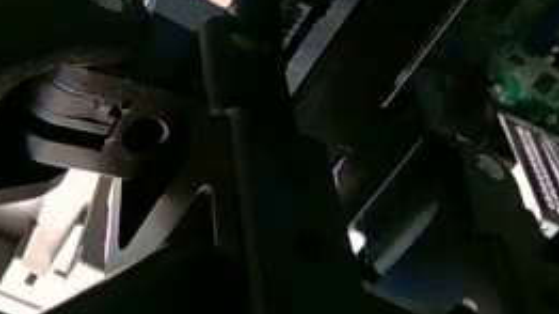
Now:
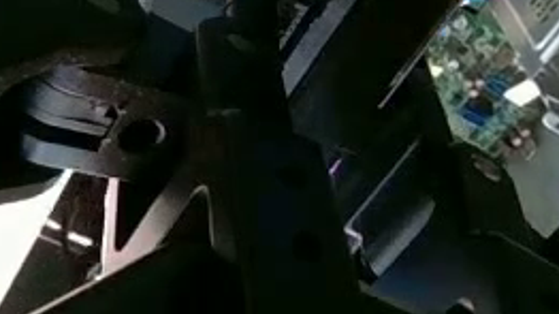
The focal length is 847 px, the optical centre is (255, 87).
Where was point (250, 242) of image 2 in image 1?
on the gripper
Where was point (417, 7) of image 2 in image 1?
moved
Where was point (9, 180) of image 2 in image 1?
on the gripper
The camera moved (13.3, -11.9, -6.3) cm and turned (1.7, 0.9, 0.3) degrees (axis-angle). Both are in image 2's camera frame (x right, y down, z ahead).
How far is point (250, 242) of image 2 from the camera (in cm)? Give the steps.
In image 1: it moves with the camera, so can't triangulate
Depth ≈ 8.2 cm
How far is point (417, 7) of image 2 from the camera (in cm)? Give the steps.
In image 1: it moved, so can't triangulate
Depth ≈ 13.3 cm
